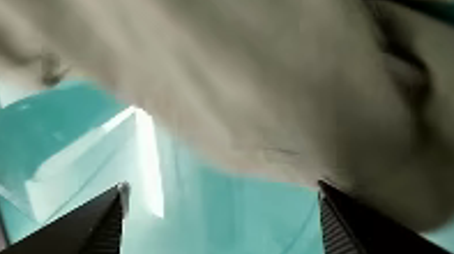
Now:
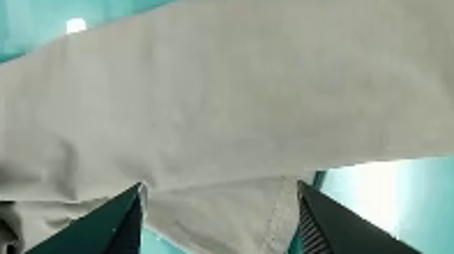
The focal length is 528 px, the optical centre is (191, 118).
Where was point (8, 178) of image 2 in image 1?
out of view
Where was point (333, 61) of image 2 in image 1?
out of view
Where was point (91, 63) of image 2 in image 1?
out of view
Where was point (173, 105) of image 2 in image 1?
out of view
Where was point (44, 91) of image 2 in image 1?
out of view
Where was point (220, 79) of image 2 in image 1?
out of view
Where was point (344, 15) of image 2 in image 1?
out of view
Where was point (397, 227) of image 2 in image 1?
out of view
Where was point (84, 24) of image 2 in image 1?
out of view
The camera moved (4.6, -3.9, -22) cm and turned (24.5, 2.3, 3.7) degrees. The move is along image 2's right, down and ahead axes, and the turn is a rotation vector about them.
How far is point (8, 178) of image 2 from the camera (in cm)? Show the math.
Match in image 1: out of view, so can't triangulate
Depth by eye ≈ 43.3 cm
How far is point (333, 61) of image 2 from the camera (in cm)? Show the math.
Match in image 1: out of view, so can't triangulate
Depth by eye ≈ 30.8 cm
